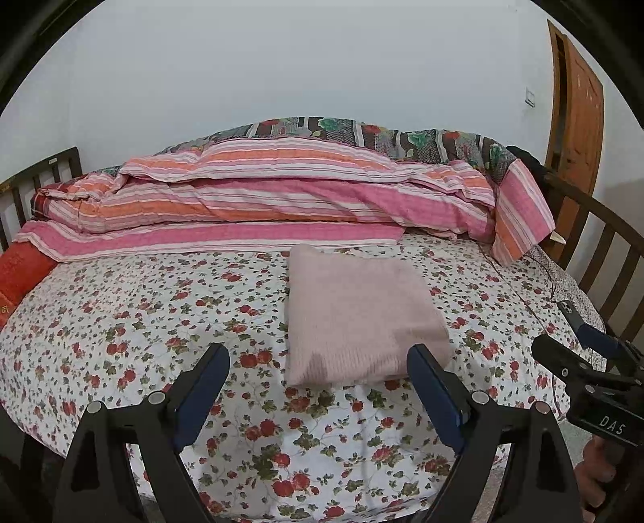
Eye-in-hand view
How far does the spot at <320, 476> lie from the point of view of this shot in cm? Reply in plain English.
Measured from the camera, the spot at <320, 476> is 20.6 centimetres away.
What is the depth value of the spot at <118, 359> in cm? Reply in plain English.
From the lens, the spot at <118, 359> is about 25.5 centimetres away.
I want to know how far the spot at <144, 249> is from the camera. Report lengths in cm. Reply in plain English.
The depth of the spot at <144, 249> is 49.4 centimetres.
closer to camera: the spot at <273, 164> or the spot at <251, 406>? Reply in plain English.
Checking the spot at <273, 164> against the spot at <251, 406>, the one with less depth is the spot at <251, 406>.
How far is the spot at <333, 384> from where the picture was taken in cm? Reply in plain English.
The camera depth at the spot at <333, 384> is 24.7 centimetres.
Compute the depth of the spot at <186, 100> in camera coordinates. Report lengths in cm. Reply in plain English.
The estimated depth of the spot at <186, 100> from the camera is 59.6 centimetres.
